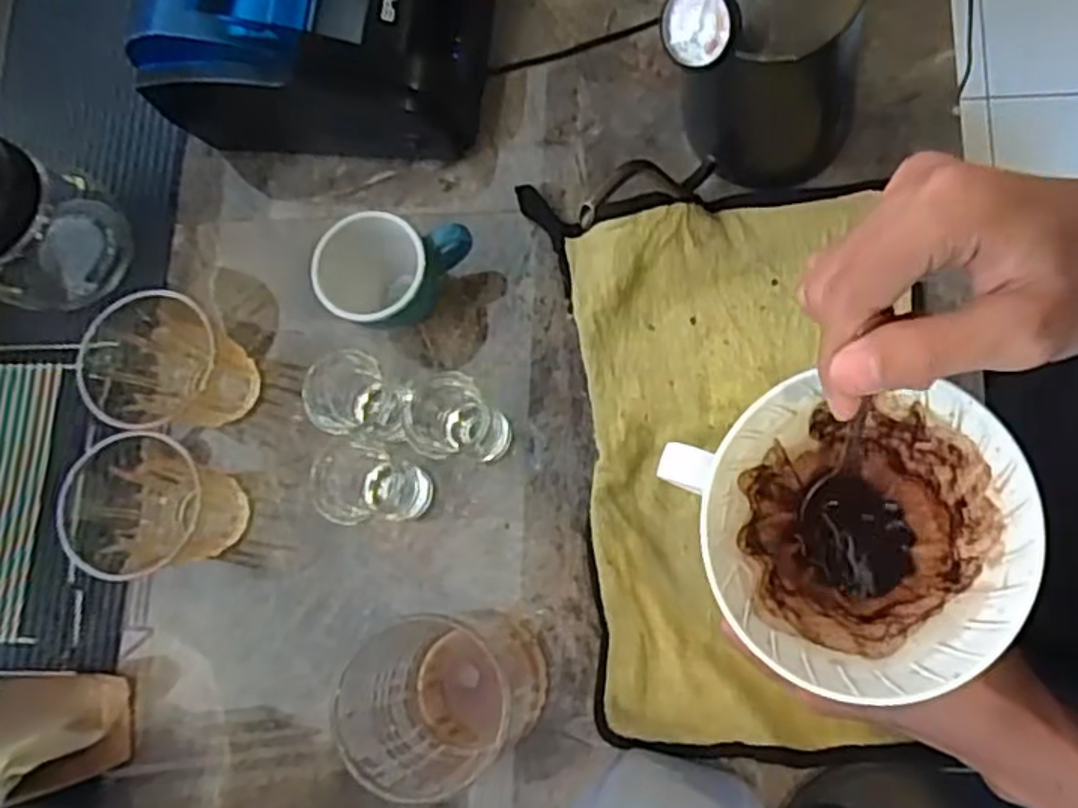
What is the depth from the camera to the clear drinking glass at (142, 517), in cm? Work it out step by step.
Edges: (55, 511), (253, 511)
Physical span across the line of sight ≈ 10.8 cm
Apparent span = 253 - 55 = 198 px
Focal length ≈ 850 px
Distance = focal length * physical span / apparent span = 850 * 10.8 / 198 = 46.4 cm
